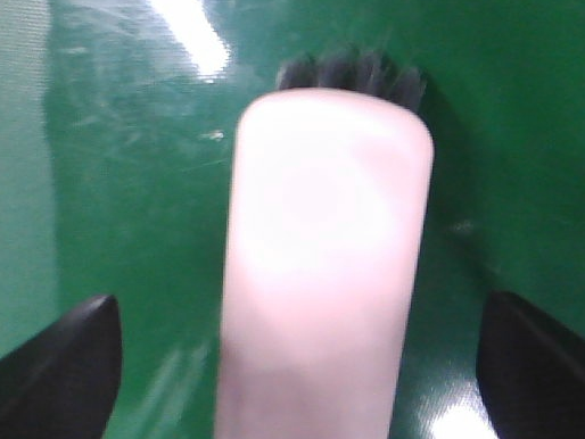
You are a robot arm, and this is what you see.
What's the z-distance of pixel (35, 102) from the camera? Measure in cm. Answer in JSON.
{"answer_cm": 16.7}
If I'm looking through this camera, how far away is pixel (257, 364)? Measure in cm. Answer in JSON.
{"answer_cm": 12.0}
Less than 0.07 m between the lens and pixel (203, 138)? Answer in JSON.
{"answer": false}
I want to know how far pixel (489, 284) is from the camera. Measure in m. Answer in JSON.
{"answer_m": 0.170}
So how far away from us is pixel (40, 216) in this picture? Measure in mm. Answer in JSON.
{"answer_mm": 179}
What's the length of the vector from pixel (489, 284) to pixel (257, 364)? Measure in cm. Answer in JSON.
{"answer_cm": 8.4}
